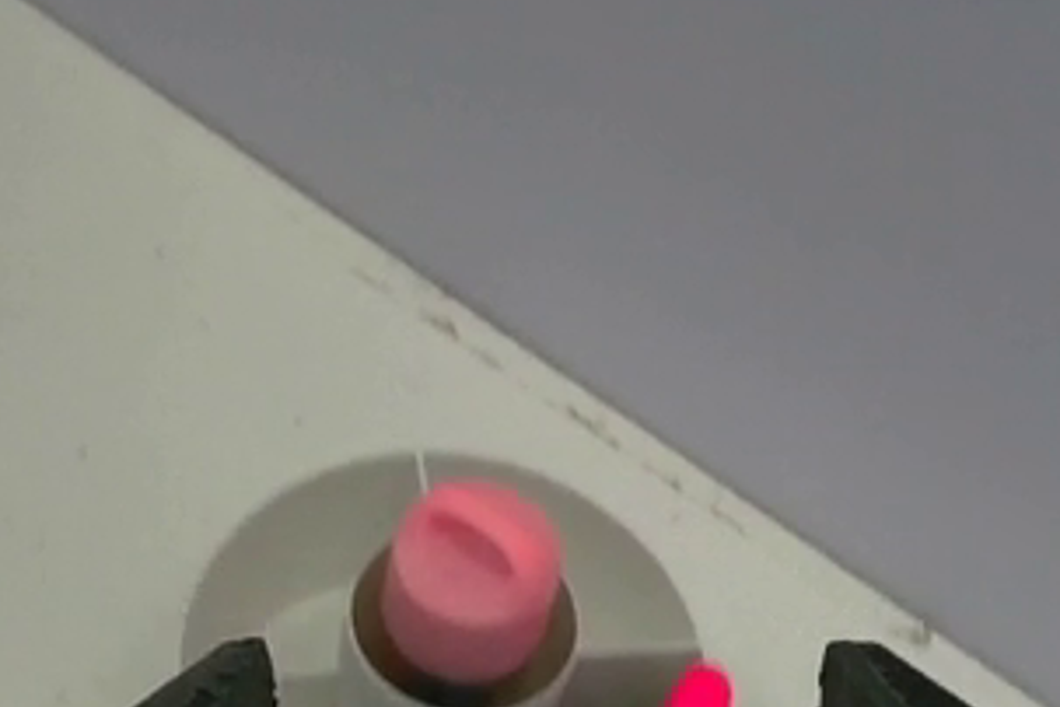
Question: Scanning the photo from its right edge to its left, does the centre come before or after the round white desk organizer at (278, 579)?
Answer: before

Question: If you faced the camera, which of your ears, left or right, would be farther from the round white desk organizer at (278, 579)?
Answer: left

